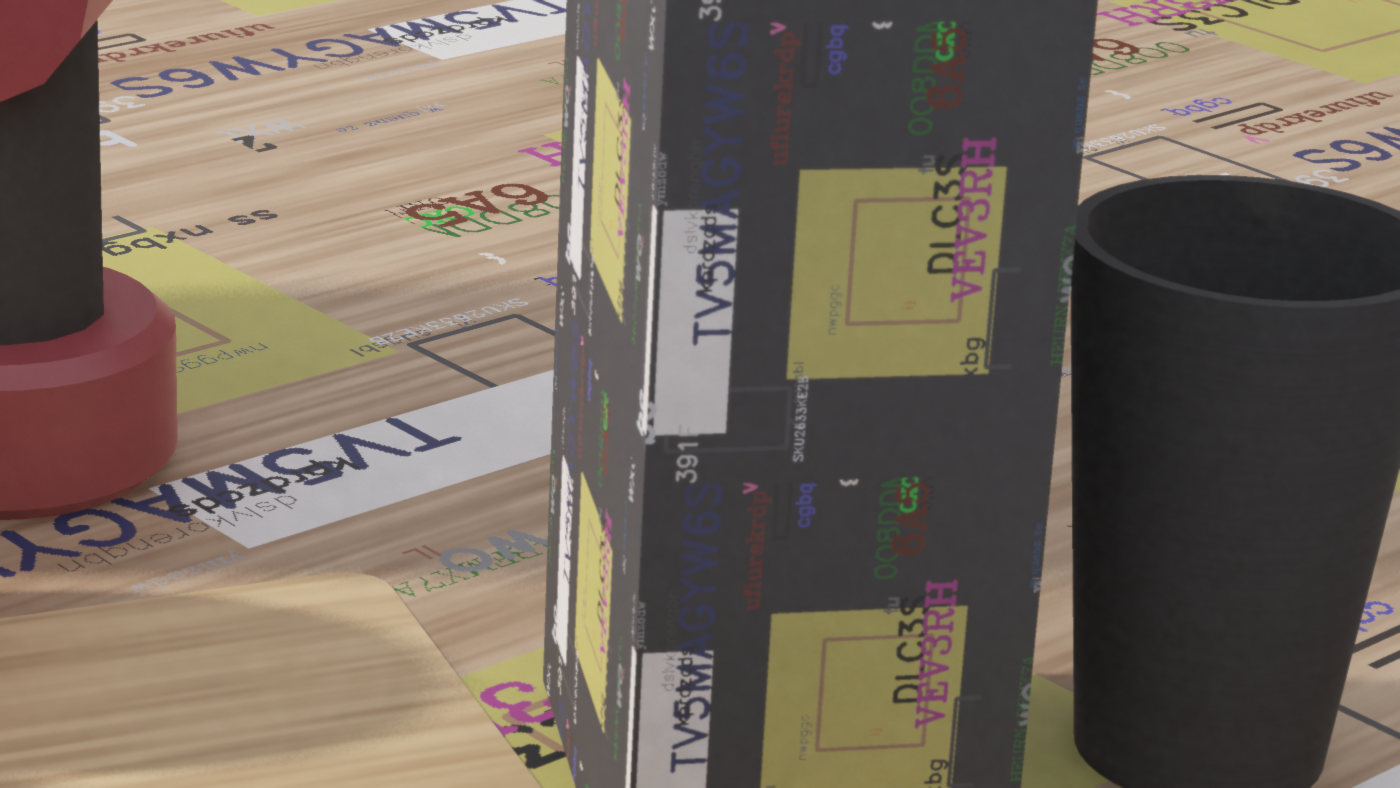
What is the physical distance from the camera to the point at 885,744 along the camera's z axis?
0.561m

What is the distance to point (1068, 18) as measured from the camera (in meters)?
0.516

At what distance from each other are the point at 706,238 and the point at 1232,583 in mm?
134

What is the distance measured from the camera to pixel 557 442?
62.3 cm

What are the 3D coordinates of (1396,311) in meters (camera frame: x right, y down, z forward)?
(0.119, -0.014, 0.577)

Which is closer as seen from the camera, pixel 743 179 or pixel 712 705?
pixel 743 179

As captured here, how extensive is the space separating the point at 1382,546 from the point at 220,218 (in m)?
0.321

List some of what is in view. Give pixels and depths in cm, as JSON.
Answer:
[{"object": "cup", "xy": [1226, 471], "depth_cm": 58.6}]

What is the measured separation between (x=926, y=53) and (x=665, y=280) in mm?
53

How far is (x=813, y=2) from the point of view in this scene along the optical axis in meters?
0.507

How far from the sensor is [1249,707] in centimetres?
60.9

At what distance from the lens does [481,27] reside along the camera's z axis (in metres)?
1.047

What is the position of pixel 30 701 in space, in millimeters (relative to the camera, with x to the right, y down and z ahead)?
(-126, 58, 635)

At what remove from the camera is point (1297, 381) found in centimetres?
57.7

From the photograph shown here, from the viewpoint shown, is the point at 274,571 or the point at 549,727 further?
the point at 274,571

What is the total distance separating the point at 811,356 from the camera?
53.1cm

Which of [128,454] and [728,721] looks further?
[128,454]

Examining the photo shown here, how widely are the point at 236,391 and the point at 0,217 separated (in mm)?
98
